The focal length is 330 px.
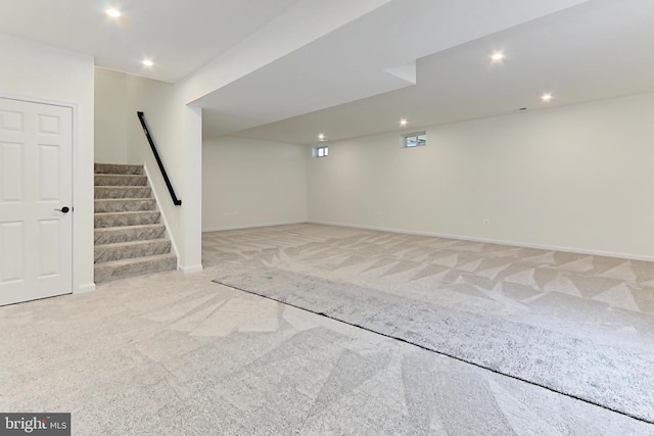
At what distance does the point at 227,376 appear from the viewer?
2016mm

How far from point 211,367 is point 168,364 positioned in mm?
296

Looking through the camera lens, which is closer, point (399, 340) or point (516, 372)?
point (516, 372)

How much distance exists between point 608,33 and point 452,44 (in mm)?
1755

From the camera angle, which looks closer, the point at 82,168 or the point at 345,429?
the point at 345,429

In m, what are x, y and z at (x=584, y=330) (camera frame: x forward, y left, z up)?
(2.67, -2.10, -0.92)

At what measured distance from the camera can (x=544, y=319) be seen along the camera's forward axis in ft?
9.57

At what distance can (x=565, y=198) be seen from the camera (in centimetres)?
595

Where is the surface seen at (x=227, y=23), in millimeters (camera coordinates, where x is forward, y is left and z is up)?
(2975, 907, 1768)

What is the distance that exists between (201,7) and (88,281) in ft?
10.2

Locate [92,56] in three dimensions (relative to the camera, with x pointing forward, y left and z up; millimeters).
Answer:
(3615, 2596, 1787)

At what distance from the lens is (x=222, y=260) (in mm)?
5188

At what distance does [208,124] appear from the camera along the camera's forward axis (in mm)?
5797

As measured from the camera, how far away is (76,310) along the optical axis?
3076 millimetres

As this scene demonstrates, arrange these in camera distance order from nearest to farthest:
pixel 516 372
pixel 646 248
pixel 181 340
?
pixel 516 372, pixel 181 340, pixel 646 248

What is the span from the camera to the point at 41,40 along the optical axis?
10.7 feet

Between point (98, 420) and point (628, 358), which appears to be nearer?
point (98, 420)

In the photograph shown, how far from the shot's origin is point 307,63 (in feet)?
10.0

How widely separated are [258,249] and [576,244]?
5787 mm

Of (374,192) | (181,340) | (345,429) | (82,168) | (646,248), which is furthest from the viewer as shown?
(374,192)

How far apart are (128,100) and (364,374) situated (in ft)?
22.0

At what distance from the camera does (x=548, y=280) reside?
4133mm

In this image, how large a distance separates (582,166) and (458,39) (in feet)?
15.6
